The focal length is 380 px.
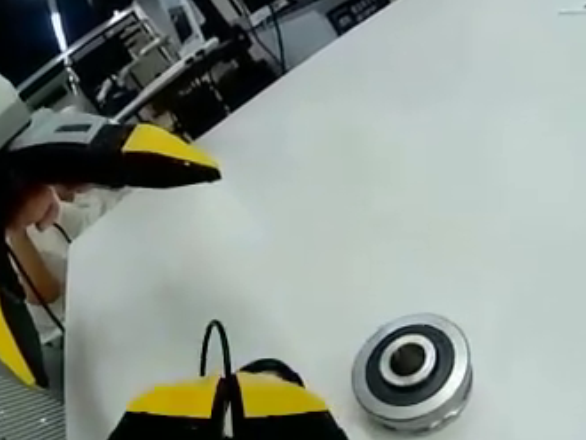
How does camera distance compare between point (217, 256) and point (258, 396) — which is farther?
point (217, 256)

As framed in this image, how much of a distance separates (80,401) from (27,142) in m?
0.171

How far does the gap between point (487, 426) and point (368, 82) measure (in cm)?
37.6

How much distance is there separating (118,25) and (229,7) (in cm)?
168.1

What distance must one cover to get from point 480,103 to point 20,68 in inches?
220.64

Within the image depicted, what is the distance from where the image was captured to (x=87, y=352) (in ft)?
0.808

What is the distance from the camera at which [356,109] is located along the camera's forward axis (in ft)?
1.184

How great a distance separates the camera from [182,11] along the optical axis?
0.633m

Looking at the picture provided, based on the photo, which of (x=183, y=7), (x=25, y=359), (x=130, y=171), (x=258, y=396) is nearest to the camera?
(x=258, y=396)

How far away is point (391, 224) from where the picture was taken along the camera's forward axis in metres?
0.206

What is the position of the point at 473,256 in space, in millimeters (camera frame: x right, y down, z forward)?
(84, 17, 159)

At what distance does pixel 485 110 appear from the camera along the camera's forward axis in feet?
0.790

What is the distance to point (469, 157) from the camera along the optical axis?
0.701ft

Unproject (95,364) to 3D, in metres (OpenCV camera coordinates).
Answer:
(-0.137, 0.107, 0.229)

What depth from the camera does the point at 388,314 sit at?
0.160m

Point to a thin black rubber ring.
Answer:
(210,357)

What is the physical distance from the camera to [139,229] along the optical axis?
40.3 cm

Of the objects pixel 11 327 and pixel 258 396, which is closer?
pixel 258 396
